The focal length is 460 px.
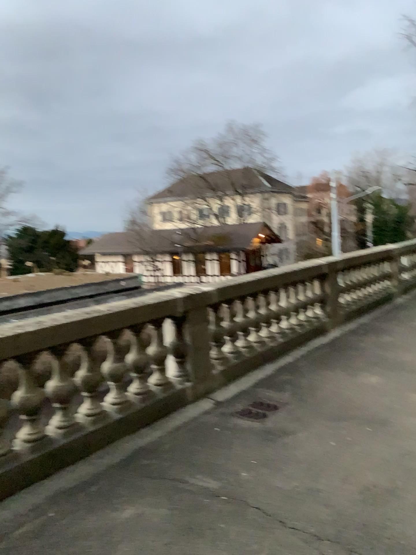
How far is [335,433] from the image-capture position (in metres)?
3.53

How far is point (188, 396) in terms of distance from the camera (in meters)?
4.41

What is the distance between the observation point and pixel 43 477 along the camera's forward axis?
3180 millimetres

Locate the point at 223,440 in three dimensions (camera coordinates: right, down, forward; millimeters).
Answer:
(127, 1332, 3623)

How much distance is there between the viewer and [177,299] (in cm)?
422

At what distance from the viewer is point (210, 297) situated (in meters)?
4.57

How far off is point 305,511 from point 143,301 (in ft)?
6.78

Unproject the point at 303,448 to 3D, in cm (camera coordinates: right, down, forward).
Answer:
(70, 128, 332)

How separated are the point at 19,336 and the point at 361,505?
233 centimetres

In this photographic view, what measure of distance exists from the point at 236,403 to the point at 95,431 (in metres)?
1.48

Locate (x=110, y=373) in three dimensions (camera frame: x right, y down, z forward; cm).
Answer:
(-78, 82, 369)

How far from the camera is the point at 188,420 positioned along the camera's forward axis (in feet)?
13.4

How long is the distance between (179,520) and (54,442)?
3.90 ft

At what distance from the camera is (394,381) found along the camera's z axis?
4590 millimetres

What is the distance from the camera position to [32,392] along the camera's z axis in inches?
124

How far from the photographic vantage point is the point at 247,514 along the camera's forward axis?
8.50 feet

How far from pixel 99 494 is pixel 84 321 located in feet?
3.88
